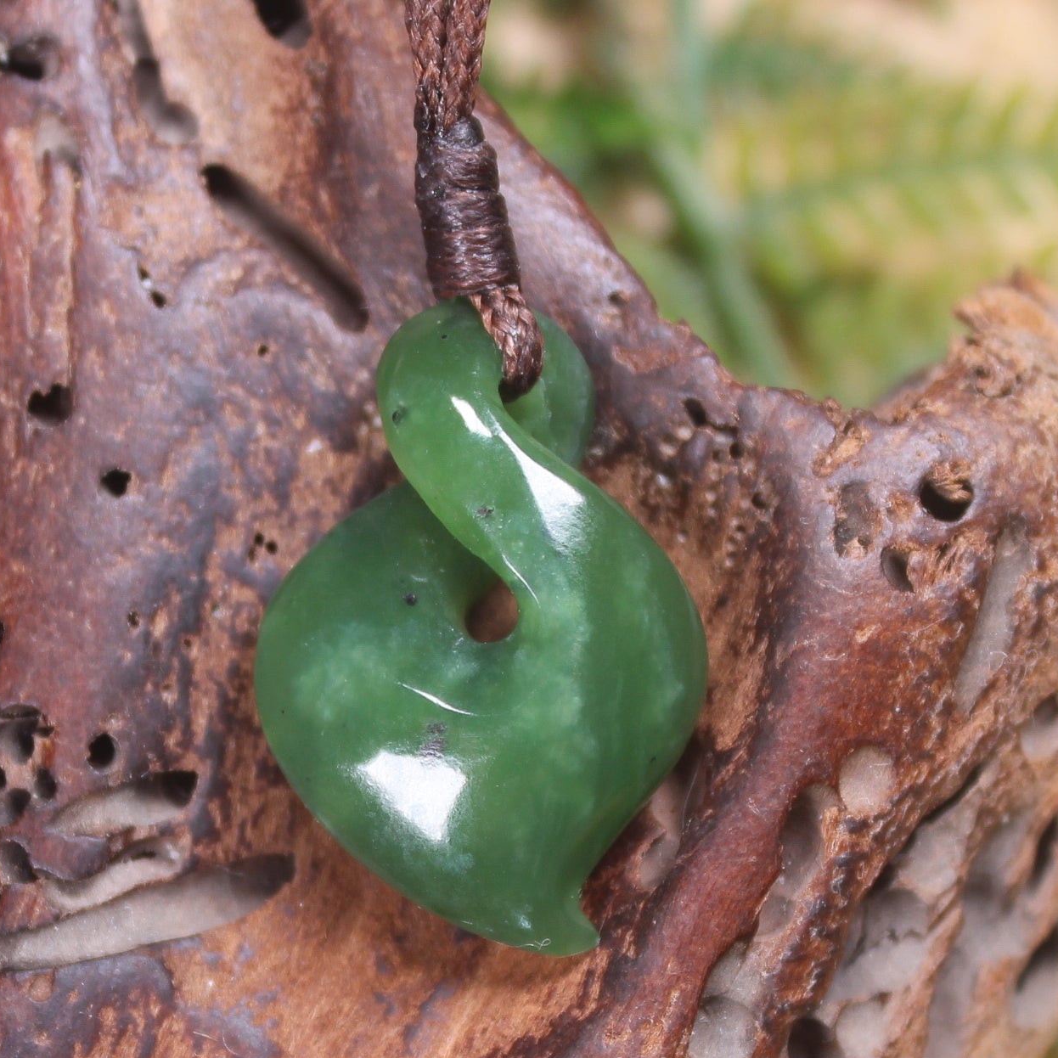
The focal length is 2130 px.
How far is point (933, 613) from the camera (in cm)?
11.8
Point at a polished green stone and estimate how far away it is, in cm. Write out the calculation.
Pixel: (451, 699)
Endpoints: (469, 306), (488, 937)
Apparent span = √((488 - 469)² + (937 - 306)²) = 631 px
Physical span ≈ 3.4 cm
Depth = focal length × physical span / apparent span = 2130 × 3.4 / 631 = 11.5 cm
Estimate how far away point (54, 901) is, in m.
0.122
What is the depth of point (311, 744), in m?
0.116
